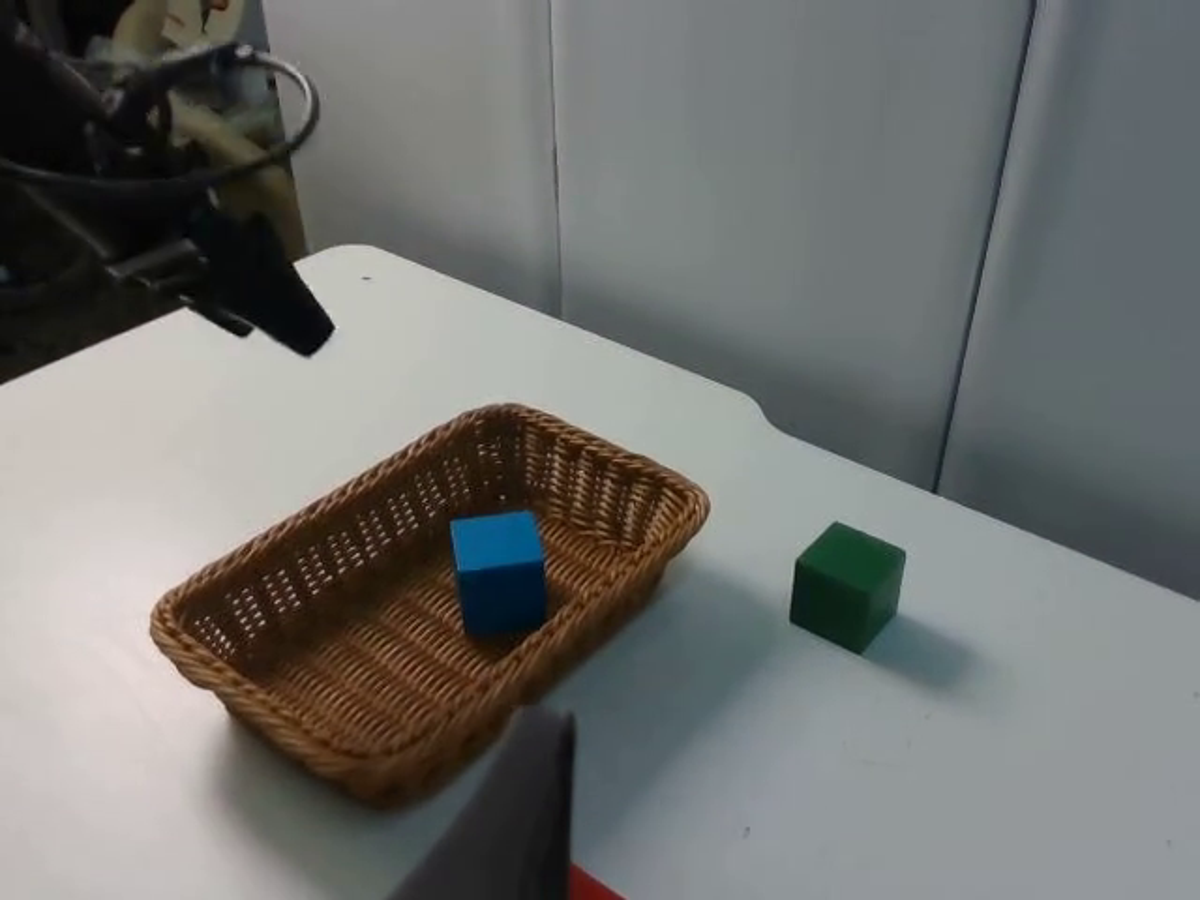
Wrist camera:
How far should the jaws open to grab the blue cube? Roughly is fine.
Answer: 52 millimeters
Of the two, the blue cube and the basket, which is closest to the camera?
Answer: The basket
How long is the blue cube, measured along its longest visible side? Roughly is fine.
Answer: 73 millimeters
